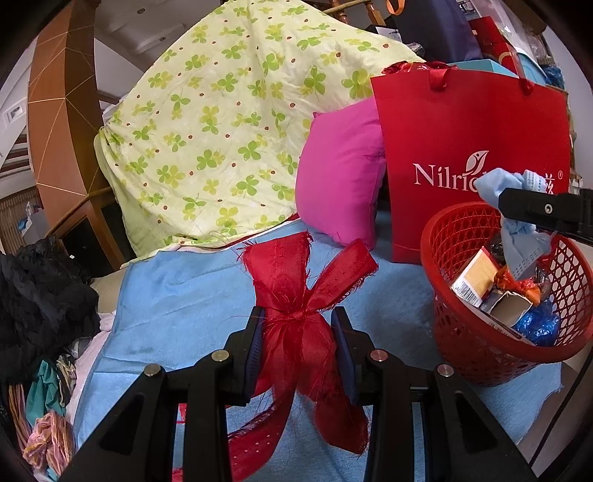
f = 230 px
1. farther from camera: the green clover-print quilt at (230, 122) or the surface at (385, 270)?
the green clover-print quilt at (230, 122)
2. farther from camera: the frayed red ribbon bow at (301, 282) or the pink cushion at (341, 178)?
the pink cushion
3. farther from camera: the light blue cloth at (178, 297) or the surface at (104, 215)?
the surface at (104, 215)
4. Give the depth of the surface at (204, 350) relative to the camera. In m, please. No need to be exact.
0.35 meters
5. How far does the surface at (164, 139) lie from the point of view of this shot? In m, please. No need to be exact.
0.82 meters
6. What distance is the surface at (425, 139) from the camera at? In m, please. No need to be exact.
0.24 meters
